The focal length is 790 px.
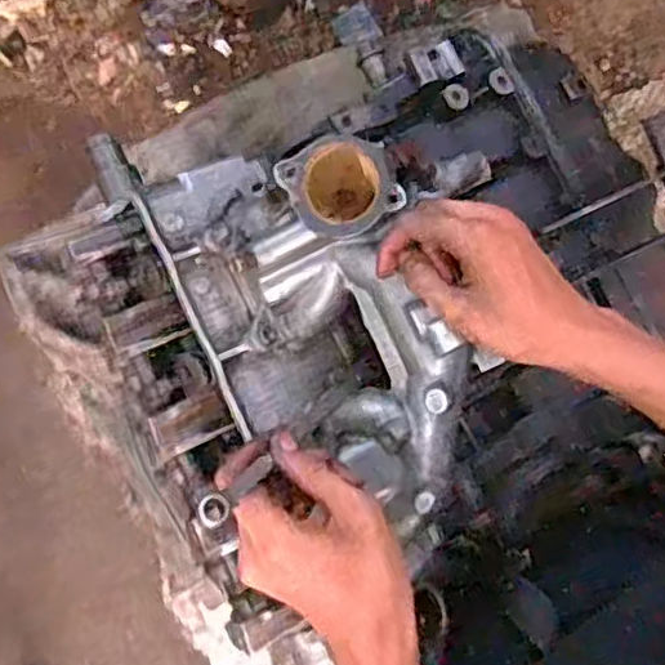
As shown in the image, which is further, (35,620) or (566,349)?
(35,620)

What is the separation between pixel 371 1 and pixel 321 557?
3.805 feet

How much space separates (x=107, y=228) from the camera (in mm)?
563

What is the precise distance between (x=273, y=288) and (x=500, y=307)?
16.2 centimetres

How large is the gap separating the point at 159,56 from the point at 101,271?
0.93 metres

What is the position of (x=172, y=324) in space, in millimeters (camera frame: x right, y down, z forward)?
(-107, -8, 555)

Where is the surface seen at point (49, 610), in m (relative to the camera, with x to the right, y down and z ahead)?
(-0.443, 0.430, 1.394)

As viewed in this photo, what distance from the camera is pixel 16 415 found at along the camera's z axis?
4.604 ft

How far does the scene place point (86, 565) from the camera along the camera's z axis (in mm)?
1411

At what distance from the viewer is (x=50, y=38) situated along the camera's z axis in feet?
4.46

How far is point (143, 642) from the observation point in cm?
139.9

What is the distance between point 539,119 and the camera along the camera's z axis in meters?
0.63

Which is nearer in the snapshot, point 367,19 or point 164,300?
point 164,300

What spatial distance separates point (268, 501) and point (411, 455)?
0.368 feet

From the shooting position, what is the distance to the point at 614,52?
1.31 m

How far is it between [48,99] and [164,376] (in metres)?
1.00

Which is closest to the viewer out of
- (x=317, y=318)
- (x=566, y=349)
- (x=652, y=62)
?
(x=566, y=349)

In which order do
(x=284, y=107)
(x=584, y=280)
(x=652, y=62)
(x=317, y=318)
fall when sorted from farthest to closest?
1. (x=652, y=62)
2. (x=284, y=107)
3. (x=584, y=280)
4. (x=317, y=318)

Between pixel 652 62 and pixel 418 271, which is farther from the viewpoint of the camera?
pixel 652 62

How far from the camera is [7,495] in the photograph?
1397mm

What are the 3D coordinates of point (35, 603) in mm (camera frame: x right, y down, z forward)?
(-464, 419, 1391)

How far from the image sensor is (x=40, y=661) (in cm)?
138.6

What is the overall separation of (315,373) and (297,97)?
1.155 feet
